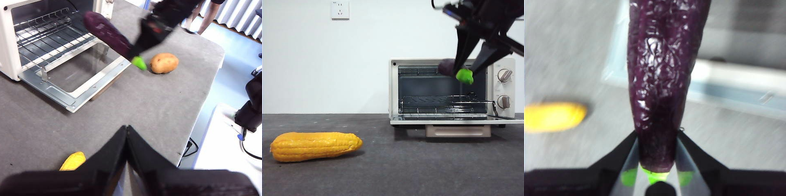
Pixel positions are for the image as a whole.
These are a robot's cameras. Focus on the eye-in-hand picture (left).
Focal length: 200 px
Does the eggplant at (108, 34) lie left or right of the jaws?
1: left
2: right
1
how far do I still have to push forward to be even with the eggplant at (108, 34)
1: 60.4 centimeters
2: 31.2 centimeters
2
